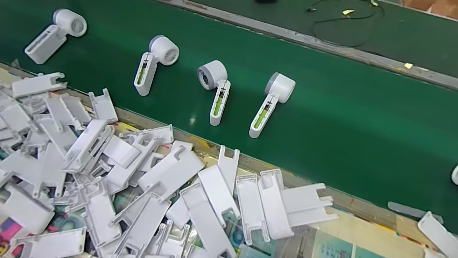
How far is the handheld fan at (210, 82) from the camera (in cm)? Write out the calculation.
Edges: (203, 64), (219, 124)
True span ~ 14.2 cm
Span in pixels = sqrt((219 - 203)**2 + (124 - 64)**2) = 62 px
Focal length ~ 220 px
Distance from the camera = focal length * true span / span in pixels = 220 * 14.2 / 62 = 50.4 cm
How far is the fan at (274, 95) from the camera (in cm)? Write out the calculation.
Edges: (285, 76), (252, 138)
True span ~ 15.6 cm
Span in pixels = sqrt((285 - 252)**2 + (138 - 76)**2) = 70 px
Distance from the camera = focal length * true span / span in pixels = 220 * 15.6 / 70 = 49.0 cm
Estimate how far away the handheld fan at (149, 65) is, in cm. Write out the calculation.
Edges: (171, 41), (134, 85)
True span ~ 14.3 cm
Span in pixels = sqrt((171 - 134)**2 + (85 - 41)**2) = 57 px
Distance from the camera = focal length * true span / span in pixels = 220 * 14.3 / 57 = 55.2 cm
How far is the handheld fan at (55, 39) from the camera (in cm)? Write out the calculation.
Edges: (32, 60), (78, 14)
True span ~ 17.4 cm
Span in pixels = sqrt((78 - 32)**2 + (60 - 14)**2) = 65 px
Distance from the camera = focal length * true span / span in pixels = 220 * 17.4 / 65 = 58.9 cm
